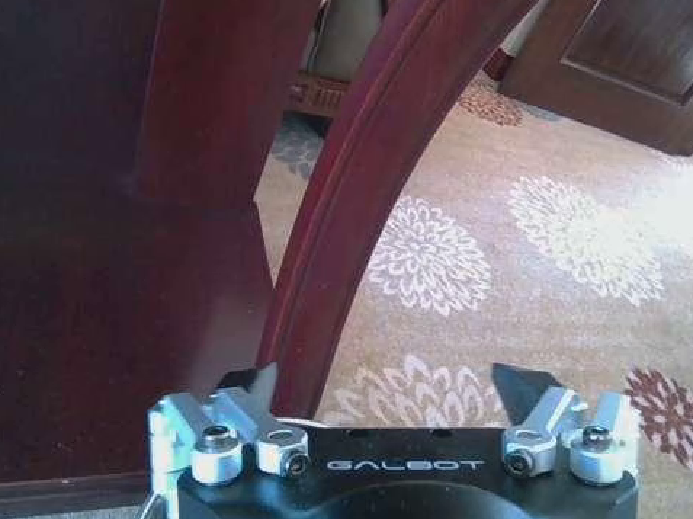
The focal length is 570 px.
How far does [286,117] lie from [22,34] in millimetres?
666

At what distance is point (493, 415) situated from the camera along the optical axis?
0.878 meters

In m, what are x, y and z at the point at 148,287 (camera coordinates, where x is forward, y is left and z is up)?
(0.729, 0.251, -0.035)

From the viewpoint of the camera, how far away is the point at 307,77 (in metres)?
1.101

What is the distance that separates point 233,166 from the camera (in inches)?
32.89

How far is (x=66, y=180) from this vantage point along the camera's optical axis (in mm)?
777

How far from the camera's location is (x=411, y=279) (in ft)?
3.394

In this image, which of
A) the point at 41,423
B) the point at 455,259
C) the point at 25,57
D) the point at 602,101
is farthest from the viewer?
the point at 602,101

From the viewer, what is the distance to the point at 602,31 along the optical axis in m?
1.746

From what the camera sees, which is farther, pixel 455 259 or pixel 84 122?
pixel 455 259

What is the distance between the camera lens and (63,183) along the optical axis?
2.553ft

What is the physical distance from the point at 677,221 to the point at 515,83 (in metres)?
0.665

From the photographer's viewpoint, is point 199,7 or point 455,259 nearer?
point 199,7

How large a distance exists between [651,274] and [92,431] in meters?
1.291

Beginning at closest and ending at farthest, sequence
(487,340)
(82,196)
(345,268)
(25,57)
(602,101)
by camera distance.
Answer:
(345,268), (25,57), (82,196), (487,340), (602,101)

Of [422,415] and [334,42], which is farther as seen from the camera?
[334,42]

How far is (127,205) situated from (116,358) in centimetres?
25.1

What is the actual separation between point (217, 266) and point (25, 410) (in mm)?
299

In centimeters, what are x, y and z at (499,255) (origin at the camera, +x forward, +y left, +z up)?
(119.2, -32.2, 1.0)

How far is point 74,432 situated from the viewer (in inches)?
22.77

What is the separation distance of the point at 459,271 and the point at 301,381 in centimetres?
60.8

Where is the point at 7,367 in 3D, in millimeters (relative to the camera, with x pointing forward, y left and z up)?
(596, 351, -112)

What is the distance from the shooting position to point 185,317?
72.0 centimetres
